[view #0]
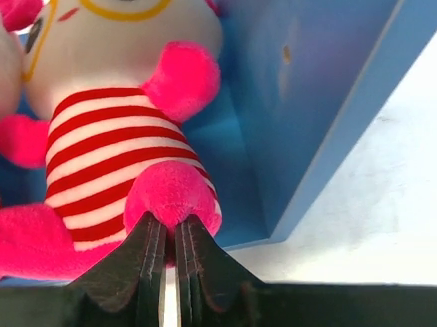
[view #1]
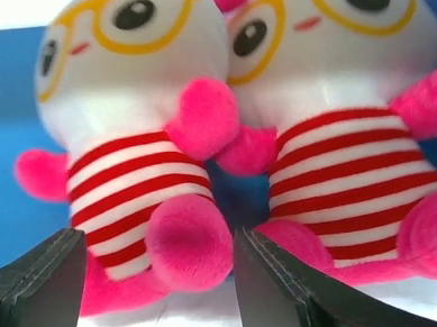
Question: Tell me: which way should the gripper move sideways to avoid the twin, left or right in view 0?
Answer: right

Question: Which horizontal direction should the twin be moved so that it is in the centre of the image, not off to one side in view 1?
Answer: left

